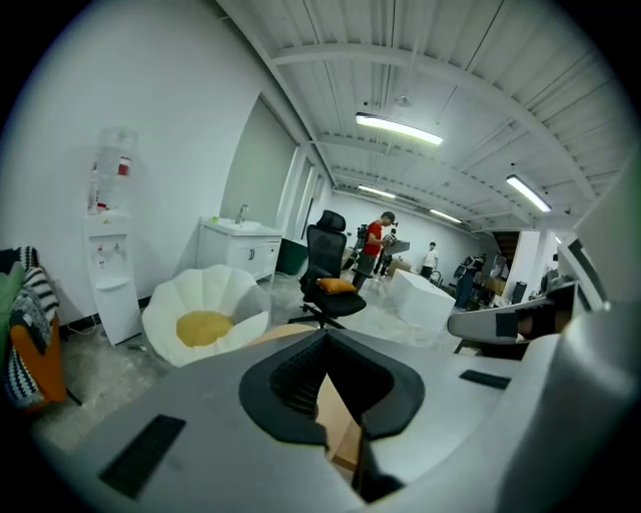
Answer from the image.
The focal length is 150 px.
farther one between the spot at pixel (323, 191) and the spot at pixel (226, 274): spot at pixel (323, 191)
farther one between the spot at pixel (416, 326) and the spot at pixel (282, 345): spot at pixel (416, 326)
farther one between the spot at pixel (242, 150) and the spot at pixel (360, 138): spot at pixel (360, 138)
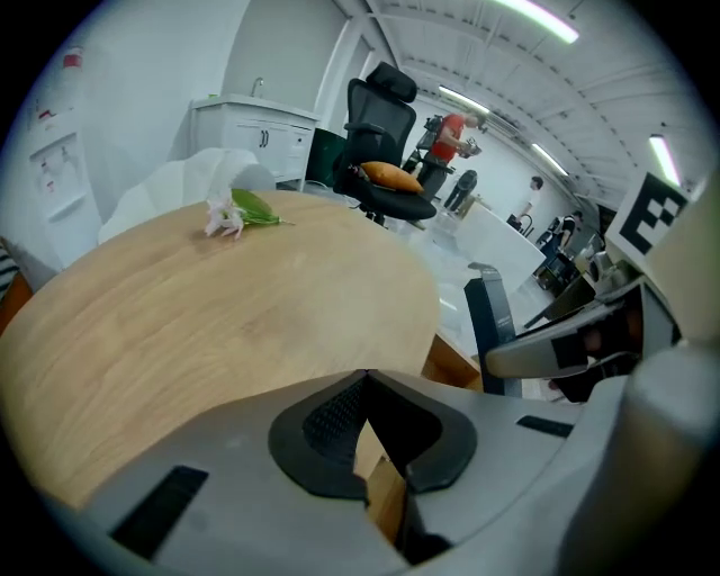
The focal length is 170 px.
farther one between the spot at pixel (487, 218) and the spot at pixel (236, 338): spot at pixel (487, 218)
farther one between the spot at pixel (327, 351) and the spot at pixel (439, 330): spot at pixel (439, 330)
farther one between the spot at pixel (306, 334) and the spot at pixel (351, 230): spot at pixel (351, 230)
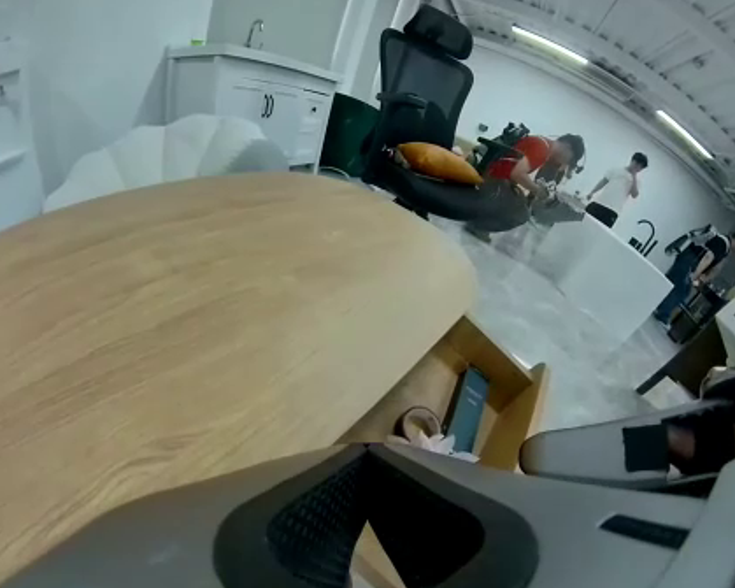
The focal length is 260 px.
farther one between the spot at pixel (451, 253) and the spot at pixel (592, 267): spot at pixel (592, 267)
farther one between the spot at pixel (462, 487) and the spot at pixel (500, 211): spot at pixel (500, 211)
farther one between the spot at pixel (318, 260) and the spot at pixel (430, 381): spot at pixel (430, 381)
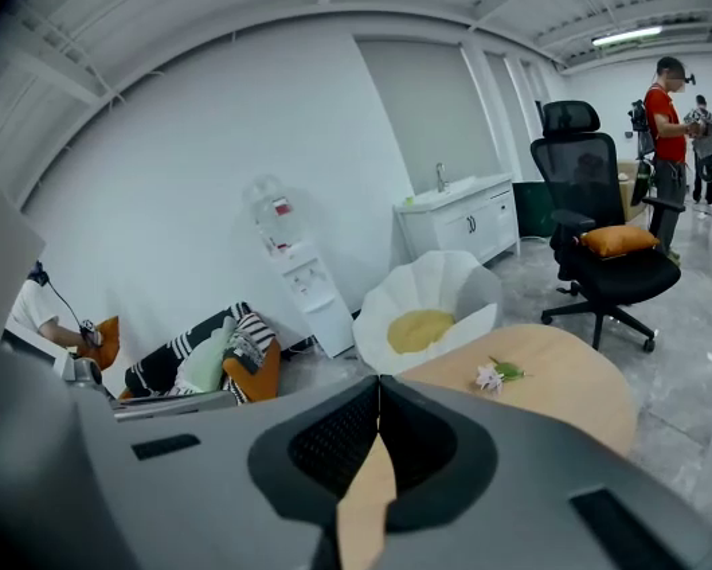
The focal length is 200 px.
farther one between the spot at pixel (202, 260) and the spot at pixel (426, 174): spot at pixel (426, 174)
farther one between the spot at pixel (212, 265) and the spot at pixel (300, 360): spot at pixel (300, 360)
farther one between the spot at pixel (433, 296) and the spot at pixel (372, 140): spot at pixel (372, 140)
